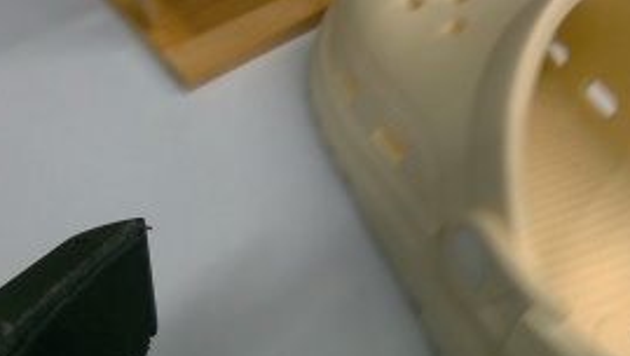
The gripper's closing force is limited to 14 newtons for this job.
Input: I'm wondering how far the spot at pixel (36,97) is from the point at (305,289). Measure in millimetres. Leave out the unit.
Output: 152
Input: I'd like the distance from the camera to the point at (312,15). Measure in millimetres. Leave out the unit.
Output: 260
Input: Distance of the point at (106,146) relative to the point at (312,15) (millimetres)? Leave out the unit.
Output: 116
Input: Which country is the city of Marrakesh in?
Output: Marrakesh is in Morocco.
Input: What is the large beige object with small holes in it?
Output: It is a clog-style shoe.
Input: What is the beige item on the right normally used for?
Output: Wearing on a foot.
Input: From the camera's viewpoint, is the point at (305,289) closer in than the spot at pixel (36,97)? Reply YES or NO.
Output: YES
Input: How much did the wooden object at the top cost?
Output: I can't tell its price from the photo.
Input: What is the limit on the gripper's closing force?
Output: The closing force is limited to 14 newtons.
